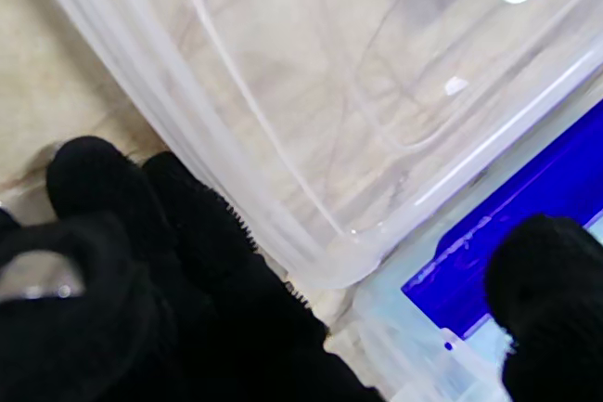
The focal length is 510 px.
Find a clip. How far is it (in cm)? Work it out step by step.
Pixel: (580, 179)
Edges: (543, 149), (601, 213)
Size in the image = √((601 - 543)² + (213 - 149)²) = 86 px
True size ≈ 3.2 cm
Distance from the camera = focal length × true size / size in the image = 510 × 3.2 / 86 = 19.0 cm
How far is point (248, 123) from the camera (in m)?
0.13
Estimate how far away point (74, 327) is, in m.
0.07
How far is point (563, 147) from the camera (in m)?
0.20
